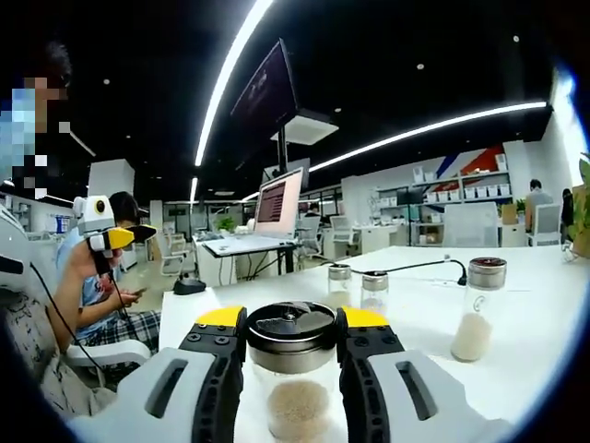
(1) how far away is the surface at x=264, y=371 from the camera in this shot
Solution: ~18 centimetres.
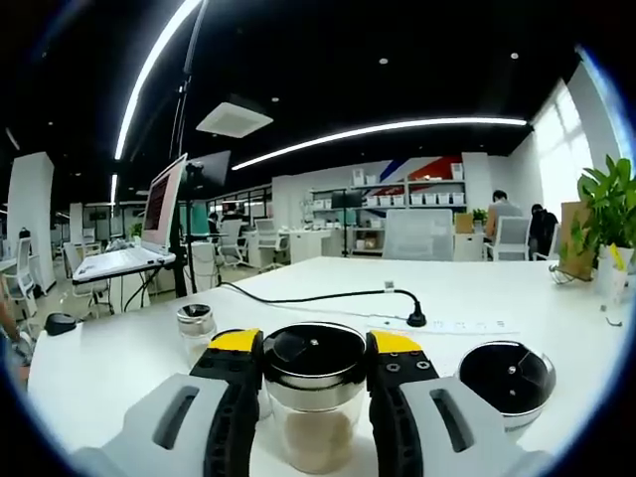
(2) how far away is the surface at x=158, y=233 from the camera in this shot
Solution: ~43 centimetres.
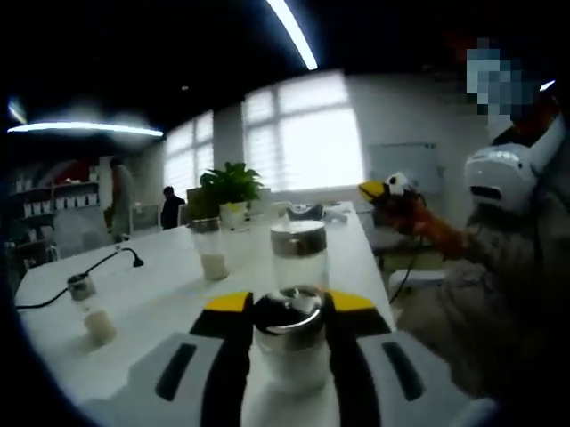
(3) how far away is the surface at x=166, y=165 from the camera in this shot
Solution: ~353 centimetres.
